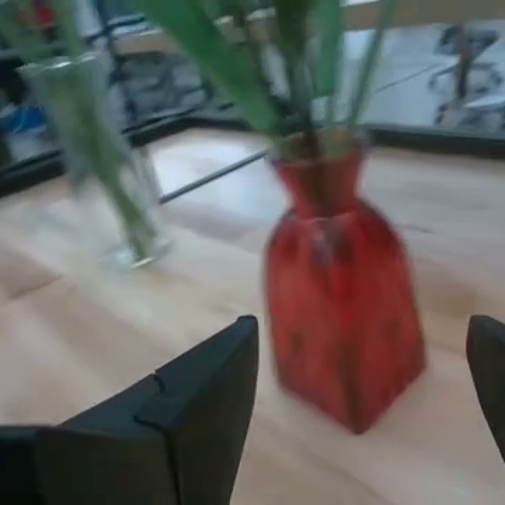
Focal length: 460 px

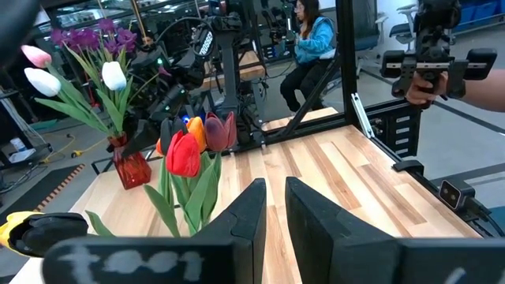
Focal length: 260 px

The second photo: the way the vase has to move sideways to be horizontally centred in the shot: right.
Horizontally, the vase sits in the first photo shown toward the right.
